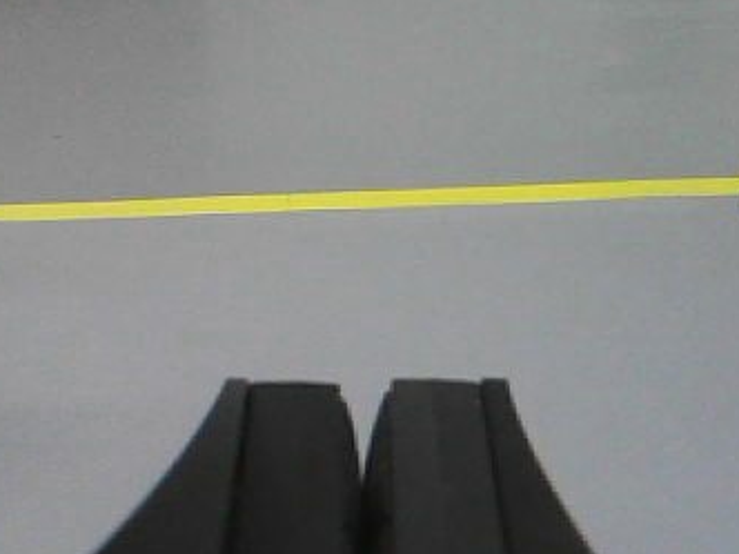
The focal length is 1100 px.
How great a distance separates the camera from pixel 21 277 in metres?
1.689

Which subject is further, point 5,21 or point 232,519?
point 5,21

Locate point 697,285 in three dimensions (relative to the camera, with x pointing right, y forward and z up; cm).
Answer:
(47.6, 160.6, -1.2)

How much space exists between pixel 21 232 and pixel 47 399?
1.400 feet

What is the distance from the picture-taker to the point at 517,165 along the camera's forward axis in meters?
1.906

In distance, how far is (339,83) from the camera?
2.195m

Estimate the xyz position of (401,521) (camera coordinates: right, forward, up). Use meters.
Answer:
(0.003, 0.104, -0.023)

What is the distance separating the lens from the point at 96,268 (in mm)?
1699

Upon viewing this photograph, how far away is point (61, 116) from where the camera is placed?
211.7 cm

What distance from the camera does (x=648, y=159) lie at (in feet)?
6.279

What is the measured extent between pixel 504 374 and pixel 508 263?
11.03 inches

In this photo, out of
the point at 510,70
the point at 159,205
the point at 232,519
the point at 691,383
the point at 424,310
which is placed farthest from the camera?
the point at 510,70

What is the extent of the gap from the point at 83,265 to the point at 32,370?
0.243 metres

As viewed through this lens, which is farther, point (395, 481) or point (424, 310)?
point (424, 310)

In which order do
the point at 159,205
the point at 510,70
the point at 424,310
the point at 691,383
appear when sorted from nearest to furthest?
the point at 691,383 < the point at 424,310 < the point at 159,205 < the point at 510,70

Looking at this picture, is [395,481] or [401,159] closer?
[395,481]

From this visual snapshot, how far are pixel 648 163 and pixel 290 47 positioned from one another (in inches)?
33.42

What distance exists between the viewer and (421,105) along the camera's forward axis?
2.100m

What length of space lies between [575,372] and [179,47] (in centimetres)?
129.5

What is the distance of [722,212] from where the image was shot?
176.3 cm

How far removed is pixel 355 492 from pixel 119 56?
2.336 meters

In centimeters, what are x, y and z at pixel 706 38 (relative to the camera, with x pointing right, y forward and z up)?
(71.7, 231.0, 50.7)

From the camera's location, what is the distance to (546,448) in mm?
1337
